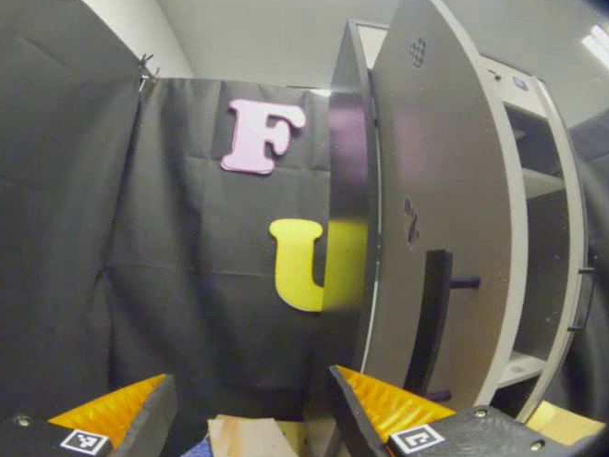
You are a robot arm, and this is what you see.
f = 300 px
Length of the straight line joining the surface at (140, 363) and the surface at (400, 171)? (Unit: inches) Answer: about 35.2in
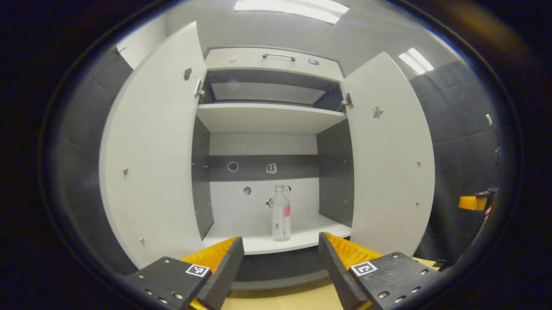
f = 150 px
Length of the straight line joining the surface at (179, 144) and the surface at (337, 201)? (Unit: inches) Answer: about 22.7in
